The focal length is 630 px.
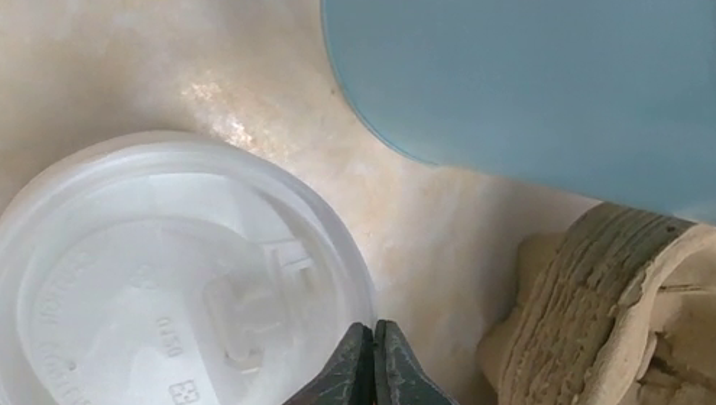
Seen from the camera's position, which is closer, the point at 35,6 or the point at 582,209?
the point at 35,6

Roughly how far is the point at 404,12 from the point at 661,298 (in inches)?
6.21

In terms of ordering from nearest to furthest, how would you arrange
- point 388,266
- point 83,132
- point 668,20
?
point 668,20
point 83,132
point 388,266

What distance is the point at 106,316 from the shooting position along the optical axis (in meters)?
0.164

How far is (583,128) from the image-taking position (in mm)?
123

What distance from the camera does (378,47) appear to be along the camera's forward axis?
0.176m

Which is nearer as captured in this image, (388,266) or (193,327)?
(193,327)

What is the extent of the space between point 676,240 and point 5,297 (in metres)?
0.181

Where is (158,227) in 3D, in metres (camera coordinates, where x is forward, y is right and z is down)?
(0.165, -0.051, 0.007)

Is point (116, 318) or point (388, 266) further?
point (388, 266)

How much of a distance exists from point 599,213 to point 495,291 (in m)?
0.062

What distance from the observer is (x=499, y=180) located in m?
0.242

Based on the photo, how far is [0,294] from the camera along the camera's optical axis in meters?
0.157

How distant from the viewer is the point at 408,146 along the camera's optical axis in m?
0.210

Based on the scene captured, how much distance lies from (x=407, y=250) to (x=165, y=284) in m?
0.093

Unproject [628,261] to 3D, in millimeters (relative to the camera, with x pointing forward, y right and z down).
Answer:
(179, 80, 17)

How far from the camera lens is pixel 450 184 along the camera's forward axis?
0.232m

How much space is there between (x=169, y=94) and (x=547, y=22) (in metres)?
0.110

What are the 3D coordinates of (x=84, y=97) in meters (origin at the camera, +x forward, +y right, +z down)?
(0.175, -0.073, -0.028)

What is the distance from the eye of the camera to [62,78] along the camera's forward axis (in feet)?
0.563

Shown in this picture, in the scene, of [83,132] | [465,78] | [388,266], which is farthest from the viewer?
[388,266]

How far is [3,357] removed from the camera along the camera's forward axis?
0.157 meters

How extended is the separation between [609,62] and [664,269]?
8.8 centimetres
